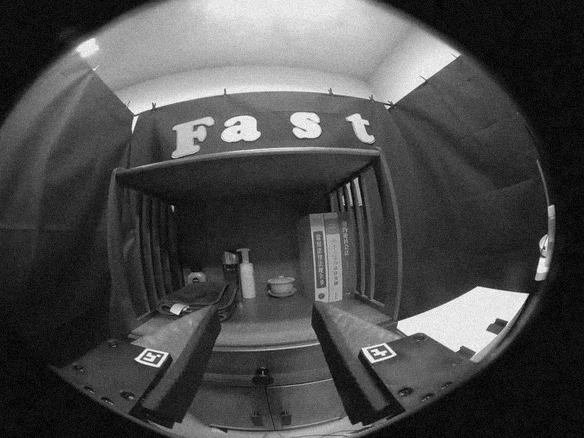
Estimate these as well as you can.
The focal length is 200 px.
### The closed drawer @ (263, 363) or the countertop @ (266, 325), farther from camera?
the countertop

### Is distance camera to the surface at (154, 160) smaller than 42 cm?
no

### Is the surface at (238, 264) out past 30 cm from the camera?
yes

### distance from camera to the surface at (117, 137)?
~84.0 cm

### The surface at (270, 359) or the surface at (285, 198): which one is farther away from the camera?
the surface at (285, 198)

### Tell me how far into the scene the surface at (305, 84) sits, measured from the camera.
~131.8 cm

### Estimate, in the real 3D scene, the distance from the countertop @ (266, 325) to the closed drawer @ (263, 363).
~12.4 cm

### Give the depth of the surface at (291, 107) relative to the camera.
~119.8 cm

